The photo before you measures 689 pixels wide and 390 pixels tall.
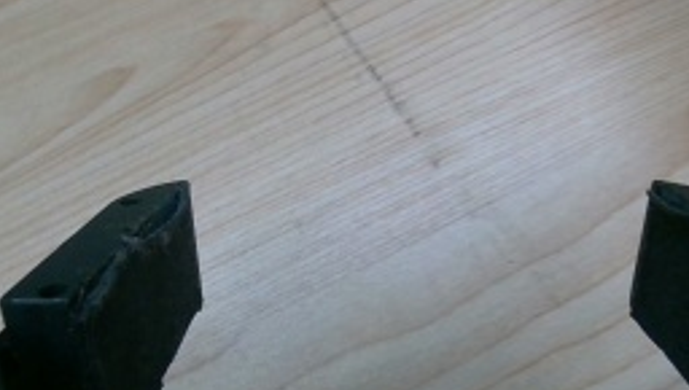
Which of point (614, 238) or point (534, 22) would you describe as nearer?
point (614, 238)

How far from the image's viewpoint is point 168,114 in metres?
0.17

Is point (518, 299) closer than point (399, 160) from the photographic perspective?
Yes

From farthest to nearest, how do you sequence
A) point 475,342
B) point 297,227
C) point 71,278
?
1. point 297,227
2. point 475,342
3. point 71,278

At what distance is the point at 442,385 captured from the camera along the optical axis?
12.5cm

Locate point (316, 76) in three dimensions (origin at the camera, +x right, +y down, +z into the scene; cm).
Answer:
(-0.8, -3.4, 17.4)

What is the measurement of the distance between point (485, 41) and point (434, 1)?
0.074 ft

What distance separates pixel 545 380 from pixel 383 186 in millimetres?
62

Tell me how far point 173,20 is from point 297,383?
0.406 feet

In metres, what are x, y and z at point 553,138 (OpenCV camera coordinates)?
(0.056, -0.015, 0.154)

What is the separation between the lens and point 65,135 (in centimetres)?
17.3

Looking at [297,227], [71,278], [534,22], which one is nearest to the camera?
[71,278]

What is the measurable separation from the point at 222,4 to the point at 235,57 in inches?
0.96

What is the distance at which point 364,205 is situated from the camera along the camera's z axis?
0.493ft

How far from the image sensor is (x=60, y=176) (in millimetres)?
166

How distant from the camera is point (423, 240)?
0.470ft

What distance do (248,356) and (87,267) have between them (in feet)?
0.21

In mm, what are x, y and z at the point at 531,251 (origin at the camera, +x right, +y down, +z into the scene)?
(45, 14, 138)

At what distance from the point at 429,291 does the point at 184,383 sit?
0.197 feet

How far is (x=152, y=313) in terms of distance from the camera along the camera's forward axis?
86mm

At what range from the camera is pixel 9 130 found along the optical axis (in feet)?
0.58

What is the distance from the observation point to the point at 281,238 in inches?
5.83

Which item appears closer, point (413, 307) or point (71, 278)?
point (71, 278)
